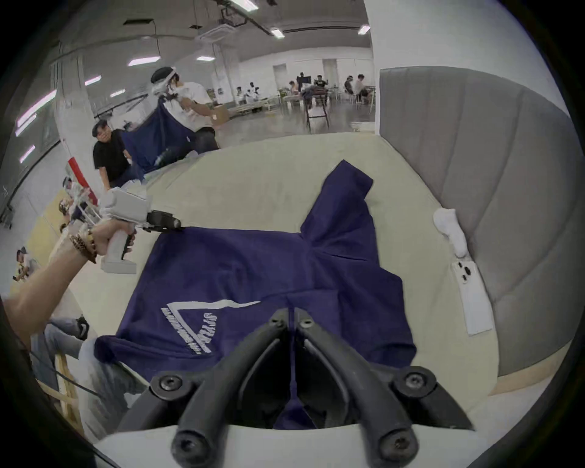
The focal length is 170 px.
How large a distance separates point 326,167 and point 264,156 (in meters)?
0.31

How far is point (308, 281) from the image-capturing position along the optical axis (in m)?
0.28

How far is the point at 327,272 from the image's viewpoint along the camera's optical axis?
0.932 ft

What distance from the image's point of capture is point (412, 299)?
23.4cm

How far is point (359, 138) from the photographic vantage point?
0.75 metres

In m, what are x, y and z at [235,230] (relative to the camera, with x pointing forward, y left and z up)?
(0.400, 0.135, 0.011)

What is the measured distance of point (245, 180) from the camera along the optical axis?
0.58 meters

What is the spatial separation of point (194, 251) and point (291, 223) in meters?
0.24

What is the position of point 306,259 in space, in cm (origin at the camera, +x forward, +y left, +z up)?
(30.6, -2.5, -4.5)

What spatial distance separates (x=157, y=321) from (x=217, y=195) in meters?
0.43

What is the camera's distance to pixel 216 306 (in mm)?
270

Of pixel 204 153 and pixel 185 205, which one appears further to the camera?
pixel 204 153

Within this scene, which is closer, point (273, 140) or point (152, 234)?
point (152, 234)

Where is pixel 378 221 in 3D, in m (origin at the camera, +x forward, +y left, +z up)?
(0.362, -0.195, 0.031)

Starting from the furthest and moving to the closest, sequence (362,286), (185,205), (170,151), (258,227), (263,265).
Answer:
(170,151)
(185,205)
(258,227)
(263,265)
(362,286)

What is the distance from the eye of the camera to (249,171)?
2.074 ft

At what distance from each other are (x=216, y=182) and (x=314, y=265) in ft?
1.76

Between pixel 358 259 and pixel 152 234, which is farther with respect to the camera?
pixel 152 234

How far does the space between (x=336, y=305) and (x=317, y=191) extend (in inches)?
12.71

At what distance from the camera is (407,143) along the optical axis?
50.0cm

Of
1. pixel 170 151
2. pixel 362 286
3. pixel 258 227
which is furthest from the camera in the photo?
pixel 170 151

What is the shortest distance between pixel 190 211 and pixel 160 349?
1.395ft

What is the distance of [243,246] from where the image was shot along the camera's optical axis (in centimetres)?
34.4
